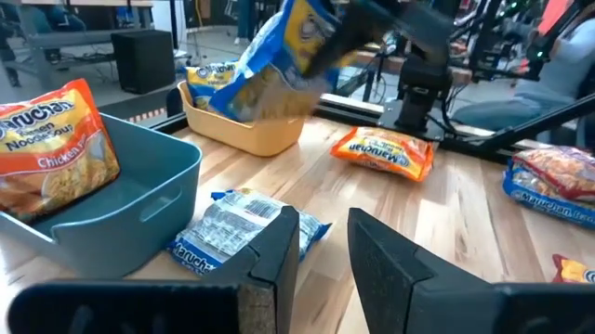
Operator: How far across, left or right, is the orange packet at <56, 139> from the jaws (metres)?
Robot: 0.27 metres left.
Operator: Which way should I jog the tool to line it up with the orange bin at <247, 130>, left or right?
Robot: Left.
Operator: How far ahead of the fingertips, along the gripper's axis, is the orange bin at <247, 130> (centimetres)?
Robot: 35 centimetres.
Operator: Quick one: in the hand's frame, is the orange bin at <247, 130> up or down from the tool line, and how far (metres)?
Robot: 0.04 metres down.
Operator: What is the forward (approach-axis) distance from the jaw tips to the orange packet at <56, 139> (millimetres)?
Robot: 208 millimetres.
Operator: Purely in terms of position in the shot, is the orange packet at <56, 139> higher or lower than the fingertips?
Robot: Higher.
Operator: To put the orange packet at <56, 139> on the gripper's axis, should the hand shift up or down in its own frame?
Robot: Down.
